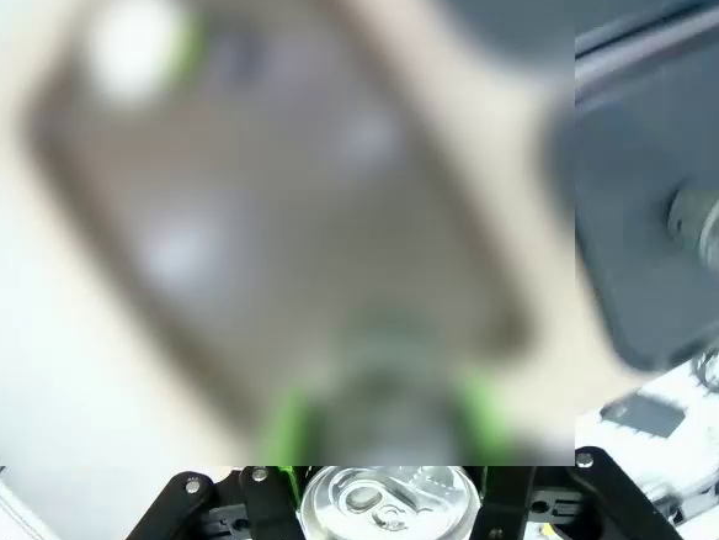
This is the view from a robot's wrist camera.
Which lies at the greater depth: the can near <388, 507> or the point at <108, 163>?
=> point at <108, 163>
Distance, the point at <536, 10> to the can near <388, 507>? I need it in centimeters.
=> 28.6
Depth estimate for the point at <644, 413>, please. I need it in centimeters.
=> 51.7
